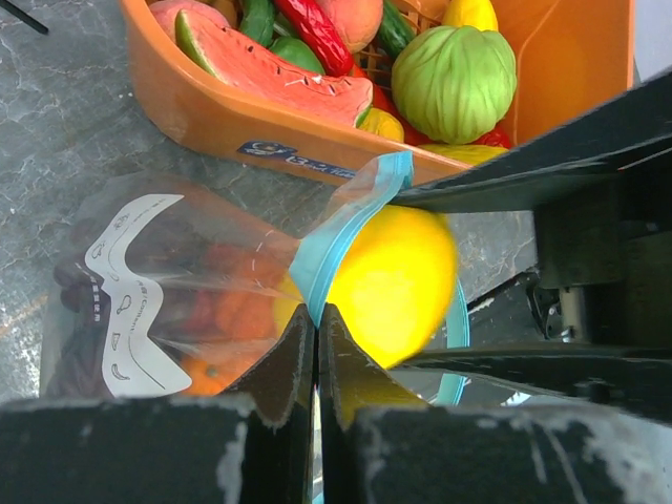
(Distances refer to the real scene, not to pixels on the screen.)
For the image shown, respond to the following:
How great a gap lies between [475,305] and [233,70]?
0.362m

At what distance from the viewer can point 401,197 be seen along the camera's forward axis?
0.598 feet

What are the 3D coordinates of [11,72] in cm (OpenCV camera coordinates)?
(-23.0, -12.7, 31.2)

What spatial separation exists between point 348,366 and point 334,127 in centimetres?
17.2

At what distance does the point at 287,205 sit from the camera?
40.5 centimetres

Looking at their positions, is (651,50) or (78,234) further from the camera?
(651,50)

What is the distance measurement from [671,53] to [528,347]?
73.7 cm

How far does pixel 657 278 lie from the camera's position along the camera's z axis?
0.152 metres

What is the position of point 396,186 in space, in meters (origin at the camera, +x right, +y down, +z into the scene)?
(0.023, -0.026, 0.179)

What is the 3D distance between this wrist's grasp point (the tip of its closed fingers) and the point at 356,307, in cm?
1.8

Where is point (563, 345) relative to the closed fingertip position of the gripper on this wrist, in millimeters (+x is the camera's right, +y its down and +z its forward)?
(85, 14, 10)

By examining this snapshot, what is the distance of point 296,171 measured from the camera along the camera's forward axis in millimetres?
364

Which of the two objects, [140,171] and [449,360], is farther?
[140,171]

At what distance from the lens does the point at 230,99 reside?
0.701ft

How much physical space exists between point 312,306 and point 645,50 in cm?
79.9

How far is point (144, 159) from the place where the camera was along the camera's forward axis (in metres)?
0.350

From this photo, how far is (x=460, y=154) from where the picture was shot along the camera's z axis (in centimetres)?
38.1

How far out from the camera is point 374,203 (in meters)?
0.169

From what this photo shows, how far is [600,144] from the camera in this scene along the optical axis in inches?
5.87

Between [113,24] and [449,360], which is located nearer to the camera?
[449,360]

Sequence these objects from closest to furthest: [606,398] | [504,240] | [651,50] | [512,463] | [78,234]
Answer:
[512,463], [606,398], [78,234], [504,240], [651,50]

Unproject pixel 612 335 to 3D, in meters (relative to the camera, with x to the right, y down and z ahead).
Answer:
(0.108, 0.033, 0.179)

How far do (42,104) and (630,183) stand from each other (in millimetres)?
364

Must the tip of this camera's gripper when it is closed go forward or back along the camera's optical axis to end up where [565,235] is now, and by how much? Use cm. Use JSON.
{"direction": "forward", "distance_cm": 4.3}

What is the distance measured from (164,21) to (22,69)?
0.130 metres

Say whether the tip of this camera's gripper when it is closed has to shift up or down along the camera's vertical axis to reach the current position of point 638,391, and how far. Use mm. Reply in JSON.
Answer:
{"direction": "down", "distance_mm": 22}

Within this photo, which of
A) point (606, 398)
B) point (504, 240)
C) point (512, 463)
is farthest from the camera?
point (504, 240)
